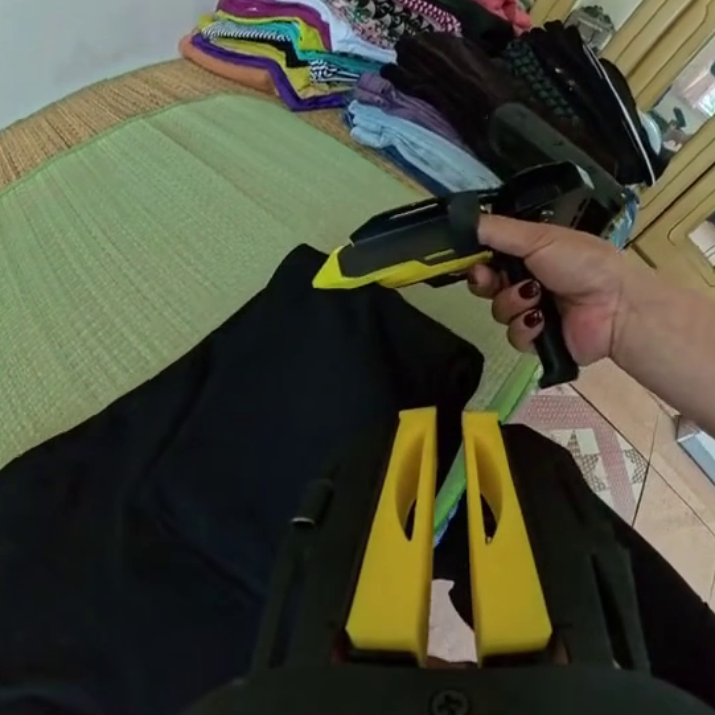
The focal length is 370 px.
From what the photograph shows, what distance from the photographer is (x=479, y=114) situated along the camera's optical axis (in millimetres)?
462

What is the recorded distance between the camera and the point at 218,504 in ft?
0.873

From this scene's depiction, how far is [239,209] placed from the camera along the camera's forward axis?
0.453 metres

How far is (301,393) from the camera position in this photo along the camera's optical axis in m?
0.306

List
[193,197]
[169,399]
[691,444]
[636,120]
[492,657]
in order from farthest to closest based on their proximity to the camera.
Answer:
[691,444] > [636,120] > [193,197] > [169,399] > [492,657]

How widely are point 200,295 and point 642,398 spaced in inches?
67.57

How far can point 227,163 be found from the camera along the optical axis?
1.639 feet

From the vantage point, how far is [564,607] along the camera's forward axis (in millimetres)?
51

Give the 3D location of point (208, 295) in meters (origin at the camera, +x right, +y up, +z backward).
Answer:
(-0.154, 0.066, -0.378)

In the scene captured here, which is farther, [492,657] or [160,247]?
[160,247]

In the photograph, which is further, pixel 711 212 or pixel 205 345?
pixel 711 212

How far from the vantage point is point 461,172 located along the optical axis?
512 mm

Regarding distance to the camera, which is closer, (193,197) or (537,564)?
(537,564)

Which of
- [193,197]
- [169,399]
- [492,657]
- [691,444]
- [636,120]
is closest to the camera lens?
[492,657]

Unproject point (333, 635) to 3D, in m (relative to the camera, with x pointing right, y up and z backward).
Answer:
(-0.007, -0.050, -0.057)

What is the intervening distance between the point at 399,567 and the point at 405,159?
61.3cm

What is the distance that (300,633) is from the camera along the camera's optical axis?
0.058 meters

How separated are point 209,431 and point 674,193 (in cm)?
143.0

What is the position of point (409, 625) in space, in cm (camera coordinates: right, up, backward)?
(0.7, -4.8, -5.6)

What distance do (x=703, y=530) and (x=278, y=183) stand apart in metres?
2.027

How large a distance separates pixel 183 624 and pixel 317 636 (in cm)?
24.3

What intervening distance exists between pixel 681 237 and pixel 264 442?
4.628ft

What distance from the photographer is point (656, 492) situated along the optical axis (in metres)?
1.100
